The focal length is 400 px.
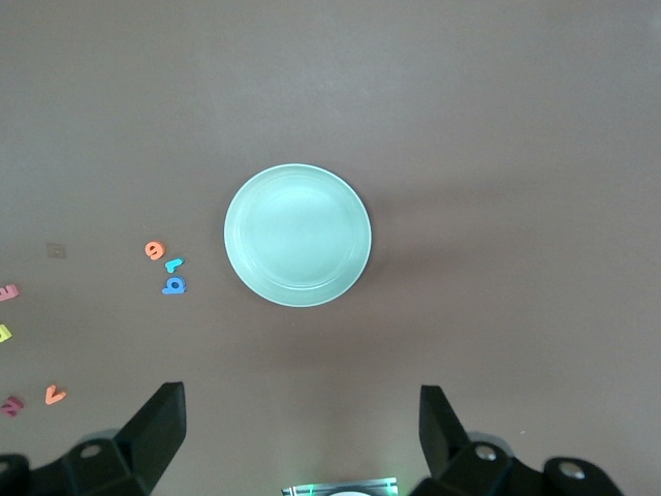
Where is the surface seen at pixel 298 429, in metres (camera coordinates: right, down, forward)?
(-0.056, 0.293, 0.649)

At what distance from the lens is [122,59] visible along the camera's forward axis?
51.0 cm

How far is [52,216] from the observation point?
572mm

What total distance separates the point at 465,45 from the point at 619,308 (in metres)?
0.42

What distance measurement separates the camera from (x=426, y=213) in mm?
544

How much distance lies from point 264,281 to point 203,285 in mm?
96

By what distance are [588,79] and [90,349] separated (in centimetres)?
80.5

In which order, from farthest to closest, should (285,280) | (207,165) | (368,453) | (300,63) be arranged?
(368,453) → (285,280) → (207,165) → (300,63)

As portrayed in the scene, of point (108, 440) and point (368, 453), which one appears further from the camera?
point (368, 453)

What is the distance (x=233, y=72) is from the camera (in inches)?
20.01

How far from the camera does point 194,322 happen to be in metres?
0.61

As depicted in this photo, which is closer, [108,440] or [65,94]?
[108,440]

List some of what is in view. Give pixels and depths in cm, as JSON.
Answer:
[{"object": "green plate", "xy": [297, 236], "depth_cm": 55.9}]

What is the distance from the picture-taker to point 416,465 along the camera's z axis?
657 millimetres

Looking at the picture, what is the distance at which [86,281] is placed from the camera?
59.8 centimetres

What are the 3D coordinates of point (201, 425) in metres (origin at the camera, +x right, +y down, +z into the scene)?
(-0.217, 0.291, 0.658)

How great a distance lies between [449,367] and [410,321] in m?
0.10

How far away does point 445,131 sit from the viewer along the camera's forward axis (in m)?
0.51
